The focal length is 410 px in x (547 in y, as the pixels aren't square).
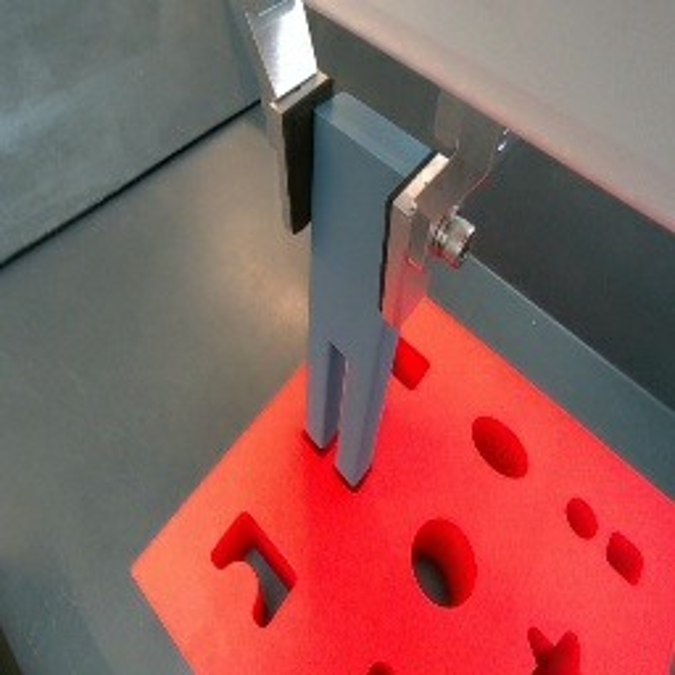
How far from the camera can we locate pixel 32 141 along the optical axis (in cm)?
37.0

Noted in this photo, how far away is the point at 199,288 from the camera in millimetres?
364

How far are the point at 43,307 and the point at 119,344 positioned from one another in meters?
0.076

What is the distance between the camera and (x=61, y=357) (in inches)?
12.64

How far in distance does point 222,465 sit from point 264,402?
8.1cm

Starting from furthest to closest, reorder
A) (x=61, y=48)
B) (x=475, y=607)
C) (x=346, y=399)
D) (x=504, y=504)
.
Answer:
(x=61, y=48) > (x=504, y=504) > (x=475, y=607) > (x=346, y=399)

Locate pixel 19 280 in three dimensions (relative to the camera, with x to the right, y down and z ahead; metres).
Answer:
(-0.269, -0.037, 0.354)

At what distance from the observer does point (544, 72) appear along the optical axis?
0.212 ft

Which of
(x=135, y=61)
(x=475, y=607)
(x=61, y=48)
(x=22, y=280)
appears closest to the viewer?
(x=475, y=607)

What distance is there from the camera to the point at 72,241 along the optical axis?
0.379 m

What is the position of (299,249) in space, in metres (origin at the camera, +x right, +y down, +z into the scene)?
(-0.029, -0.063, 0.395)

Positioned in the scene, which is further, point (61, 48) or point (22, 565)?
point (61, 48)

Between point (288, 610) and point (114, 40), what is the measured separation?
1.423 feet

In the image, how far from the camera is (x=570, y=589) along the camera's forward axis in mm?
219

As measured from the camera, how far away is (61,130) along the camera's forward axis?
1.256 feet

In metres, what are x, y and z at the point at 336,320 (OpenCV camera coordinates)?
(0.003, -0.005, 0.172)

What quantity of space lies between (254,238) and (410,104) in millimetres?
187

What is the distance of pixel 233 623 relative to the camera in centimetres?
20.0

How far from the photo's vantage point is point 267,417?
0.832 feet

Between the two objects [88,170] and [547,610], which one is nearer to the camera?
[547,610]

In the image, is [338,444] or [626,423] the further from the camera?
[626,423]

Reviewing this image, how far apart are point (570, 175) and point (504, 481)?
20.4 cm
